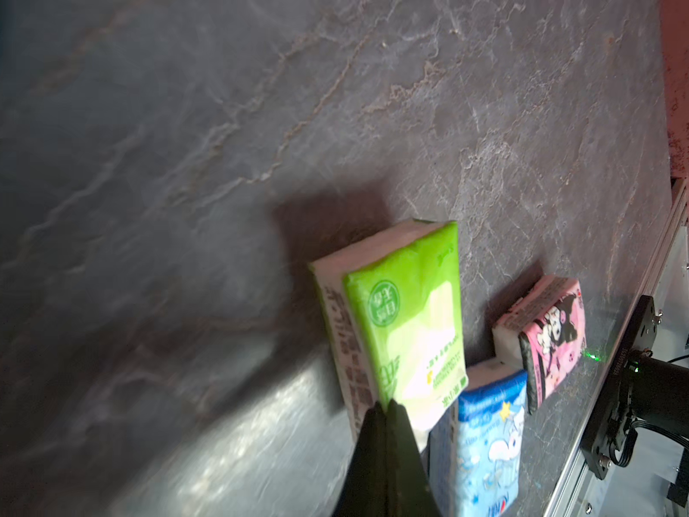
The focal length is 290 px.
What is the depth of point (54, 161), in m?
0.070
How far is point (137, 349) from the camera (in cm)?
8.1
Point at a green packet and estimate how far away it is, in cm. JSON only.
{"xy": [389, 281], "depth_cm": 8.7}
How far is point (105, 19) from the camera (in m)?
0.073
